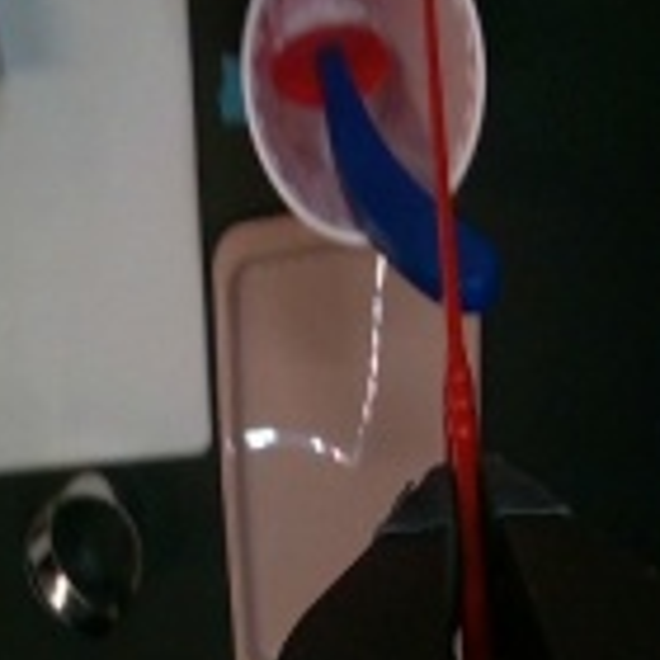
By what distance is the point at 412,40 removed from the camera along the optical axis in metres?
0.36

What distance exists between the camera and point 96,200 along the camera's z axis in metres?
0.40

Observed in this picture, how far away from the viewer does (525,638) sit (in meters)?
0.09

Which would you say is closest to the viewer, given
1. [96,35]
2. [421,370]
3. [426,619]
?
[426,619]

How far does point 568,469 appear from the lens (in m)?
0.46

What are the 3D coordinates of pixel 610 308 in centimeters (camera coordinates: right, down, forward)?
(17.7, -1.1, 44.9)

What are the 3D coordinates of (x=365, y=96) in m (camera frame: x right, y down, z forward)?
(0.019, -0.088, 0.385)

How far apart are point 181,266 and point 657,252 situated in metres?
0.29

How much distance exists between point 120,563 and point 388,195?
0.706 ft

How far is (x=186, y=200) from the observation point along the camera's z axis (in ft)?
1.34

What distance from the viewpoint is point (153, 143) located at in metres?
0.40

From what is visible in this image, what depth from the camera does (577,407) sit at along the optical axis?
1.495 feet

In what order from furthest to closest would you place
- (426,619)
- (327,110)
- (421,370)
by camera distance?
(421,370) > (327,110) > (426,619)

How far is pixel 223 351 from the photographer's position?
420 mm

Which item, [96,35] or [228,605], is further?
[228,605]

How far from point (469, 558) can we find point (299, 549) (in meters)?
0.34

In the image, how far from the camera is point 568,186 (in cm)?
43.6

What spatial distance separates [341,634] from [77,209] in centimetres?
35.2

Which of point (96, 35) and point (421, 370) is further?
point (421, 370)

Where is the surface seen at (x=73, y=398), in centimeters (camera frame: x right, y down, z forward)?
(-13.7, 2.8, 41.7)

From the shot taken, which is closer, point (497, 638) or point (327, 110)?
point (497, 638)

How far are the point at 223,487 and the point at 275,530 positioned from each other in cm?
3.6

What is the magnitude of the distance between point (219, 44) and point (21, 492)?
20.9cm
